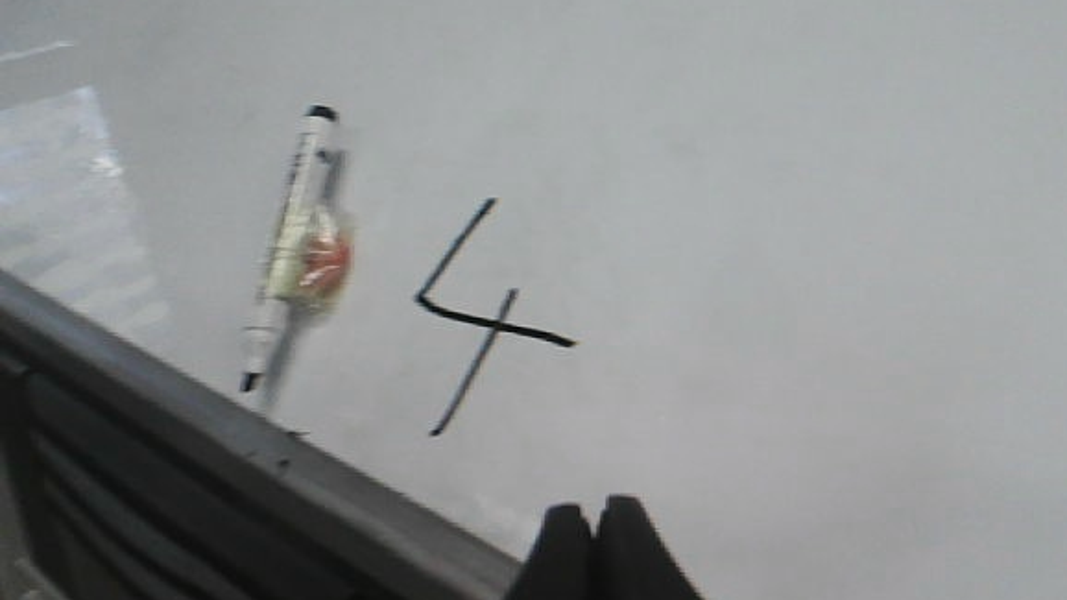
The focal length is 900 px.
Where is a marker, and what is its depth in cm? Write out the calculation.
Pixel: (314, 152)
Edges: (249, 389), (327, 108)
Span in pixels = √((327 - 249)² + (389 - 108)²) = 292 px
Real span ≈ 12.9 cm
Distance = focal length · real span / span in pixels = 900 · 12.9 / 292 = 39.8 cm
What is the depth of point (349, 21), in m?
0.46
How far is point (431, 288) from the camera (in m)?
0.37
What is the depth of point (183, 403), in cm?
40.6
